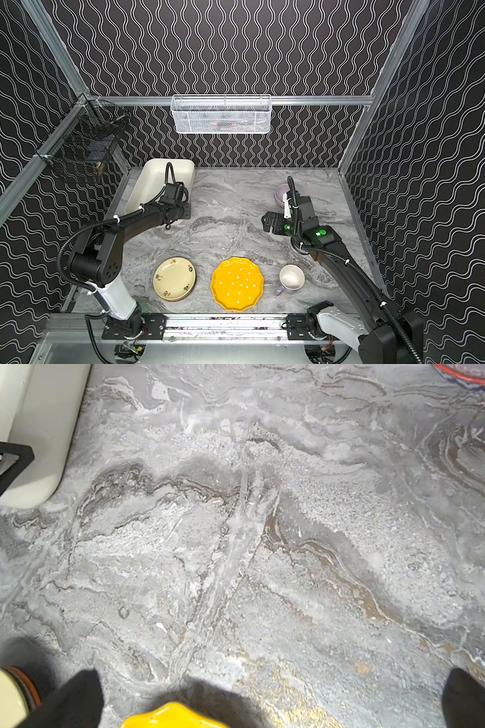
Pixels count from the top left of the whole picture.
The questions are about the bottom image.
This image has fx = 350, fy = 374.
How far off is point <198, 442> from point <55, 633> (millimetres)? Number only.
255

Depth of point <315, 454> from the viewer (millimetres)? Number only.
301

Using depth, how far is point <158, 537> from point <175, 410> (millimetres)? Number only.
135

